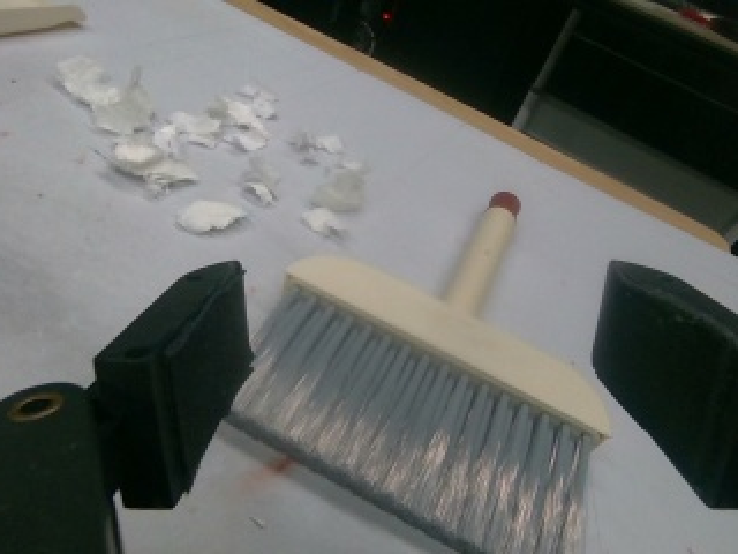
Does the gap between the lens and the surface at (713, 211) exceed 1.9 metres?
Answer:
No.
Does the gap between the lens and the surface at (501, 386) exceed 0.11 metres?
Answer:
Yes.
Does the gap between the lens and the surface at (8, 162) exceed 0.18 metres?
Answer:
Yes.
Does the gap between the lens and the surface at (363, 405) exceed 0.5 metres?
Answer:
No.
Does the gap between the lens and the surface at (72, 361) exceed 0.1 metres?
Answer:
Yes.
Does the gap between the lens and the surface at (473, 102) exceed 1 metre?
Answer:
Yes.
